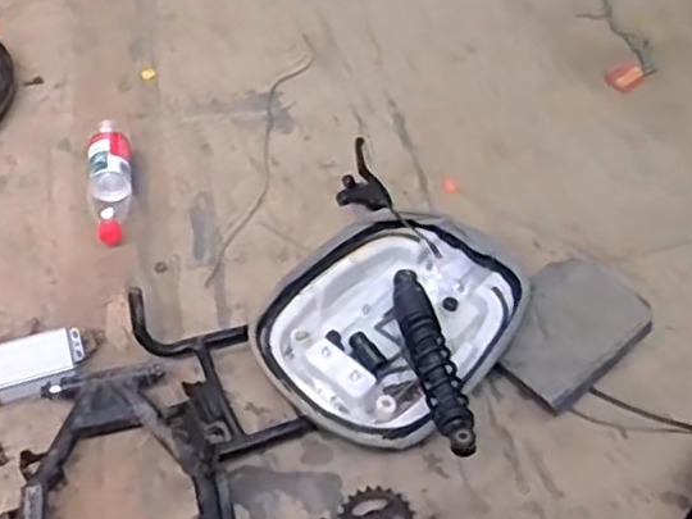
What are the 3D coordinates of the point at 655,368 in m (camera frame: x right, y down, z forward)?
(0.385, 0.134, 1.078)

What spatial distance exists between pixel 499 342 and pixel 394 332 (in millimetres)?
130

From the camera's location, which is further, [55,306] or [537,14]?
[537,14]

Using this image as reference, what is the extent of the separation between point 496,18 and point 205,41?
1.681 feet

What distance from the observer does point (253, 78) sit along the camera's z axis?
139.4 centimetres

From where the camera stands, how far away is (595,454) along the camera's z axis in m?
1.002

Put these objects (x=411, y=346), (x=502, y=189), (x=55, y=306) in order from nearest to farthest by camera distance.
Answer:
1. (x=411, y=346)
2. (x=55, y=306)
3. (x=502, y=189)

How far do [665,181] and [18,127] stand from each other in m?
0.997

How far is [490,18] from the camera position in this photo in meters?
1.453

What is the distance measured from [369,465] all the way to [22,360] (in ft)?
1.448

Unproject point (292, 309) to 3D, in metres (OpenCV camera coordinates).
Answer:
(-0.070, 0.063, 1.079)

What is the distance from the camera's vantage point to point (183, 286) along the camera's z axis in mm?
1136

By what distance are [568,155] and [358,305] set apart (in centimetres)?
43.7

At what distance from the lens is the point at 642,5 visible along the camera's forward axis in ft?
4.881

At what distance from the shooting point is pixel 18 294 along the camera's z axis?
111.2 cm

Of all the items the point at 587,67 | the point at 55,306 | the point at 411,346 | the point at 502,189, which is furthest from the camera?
the point at 587,67

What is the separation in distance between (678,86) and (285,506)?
3.011 feet

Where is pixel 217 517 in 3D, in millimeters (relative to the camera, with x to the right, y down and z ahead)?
(-139, 273, 901)

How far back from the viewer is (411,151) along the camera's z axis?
1298mm

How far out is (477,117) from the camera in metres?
1.336

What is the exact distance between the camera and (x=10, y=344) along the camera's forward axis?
1.024 meters

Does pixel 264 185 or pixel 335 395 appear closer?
pixel 335 395

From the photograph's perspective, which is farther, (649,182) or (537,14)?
(537,14)
